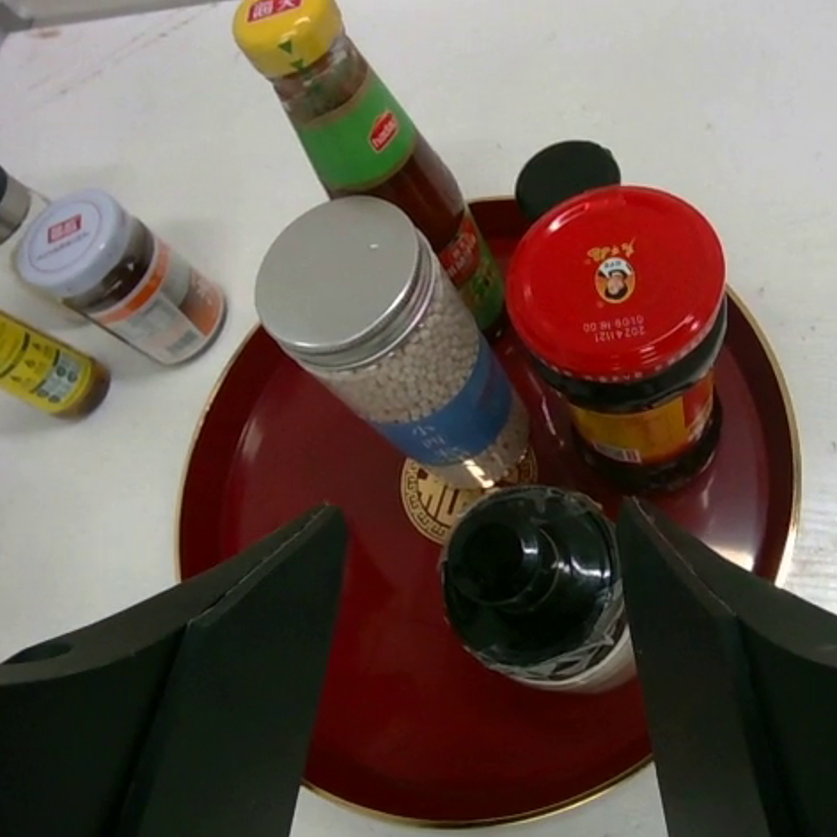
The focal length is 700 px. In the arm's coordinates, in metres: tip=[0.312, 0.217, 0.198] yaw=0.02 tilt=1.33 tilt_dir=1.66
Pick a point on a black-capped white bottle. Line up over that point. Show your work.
Black-capped white bottle: pixel (536, 570)
Where the gripper would land: (517, 551)
Offset right in the image ≈ 0.004 m
Offset up in the image ≈ -0.003 m
Image right, in the arm's axes = (cos(yaw), sin(yaw)) = (cos(0.02), sin(0.02)) = (1.000, 0.020)
Image up, in the arm's axes = (-sin(yaw), cos(yaw)) = (-0.020, 1.000)
Move = offset right × image right + offset up × image up = 0.004 × (1.000, 0.020) + (-0.003) × (-0.020, 1.000) = (0.004, -0.003) m
Target = tip + move = (0.312, 0.217) + (0.004, -0.003) = (0.316, 0.214) m
Distance to move = √(0.004² + (-0.003)²) = 0.005 m
Lined up already (within 0.02 m)? 0.005 < 0.02, so yes
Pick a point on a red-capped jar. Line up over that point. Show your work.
Red-capped jar: pixel (625, 305)
Where the gripper would land: (517, 551)
Offset right in the image ≈ 0.032 m
Offset up in the image ≈ 0.072 m
Image right, in the arm's axes = (cos(yaw), sin(yaw)) = (cos(0.02), sin(0.02)) = (1.000, 0.020)
Image up, in the arm's axes = (-sin(yaw), cos(yaw)) = (-0.020, 1.000)
Move = offset right × image right + offset up × image up = 0.032 × (1.000, 0.020) + 0.072 × (-0.020, 1.000) = (0.031, 0.073) m
Target = tip + move = (0.312, 0.217) + (0.031, 0.073) = (0.343, 0.290) m
Distance to move = √(0.031² + 0.073²) = 0.079 m
Lined up already (within 0.02 m)? 0.079 ≥ 0.02, so no
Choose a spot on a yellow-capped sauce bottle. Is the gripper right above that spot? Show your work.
Yellow-capped sauce bottle: pixel (350, 119)
Where the gripper would land: (517, 551)
Offset right in the image ≈ -0.051 m
Offset up in the image ≈ 0.151 m
Image right, in the arm's axes = (cos(yaw), sin(yaw)) = (cos(0.02), sin(0.02)) = (1.000, 0.020)
Image up, in the arm's axes = (-sin(yaw), cos(yaw)) = (-0.020, 1.000)
Move = offset right × image right + offset up × image up = -0.051 × (1.000, 0.020) + 0.151 × (-0.020, 1.000) = (-0.054, 0.150) m
Target = tip + move = (0.312, 0.217) + (-0.054, 0.150) = (0.258, 0.367) m
Distance to move = √((-0.054)² + 0.150²) = 0.159 m
Lined up (within 0.02 m)? 0.159 ≥ 0.02, so no
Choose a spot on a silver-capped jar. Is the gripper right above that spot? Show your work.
Silver-capped jar: pixel (385, 341)
Where the gripper would land: (517, 551)
Offset right in the image ≈ -0.041 m
Offset up in the image ≈ 0.070 m
Image right, in the arm's axes = (cos(yaw), sin(yaw)) = (cos(0.02), sin(0.02)) = (1.000, 0.020)
Image up, in the arm's axes = (-sin(yaw), cos(yaw)) = (-0.020, 1.000)
Move = offset right × image right + offset up × image up = -0.041 × (1.000, 0.020) + 0.070 × (-0.020, 1.000) = (-0.042, 0.069) m
Target = tip + move = (0.312, 0.217) + (-0.042, 0.069) = (0.270, 0.286) m
Distance to move = √((-0.042)² + 0.069²) = 0.081 m
Lined up (within 0.02 m)? 0.081 ≥ 0.02, so no
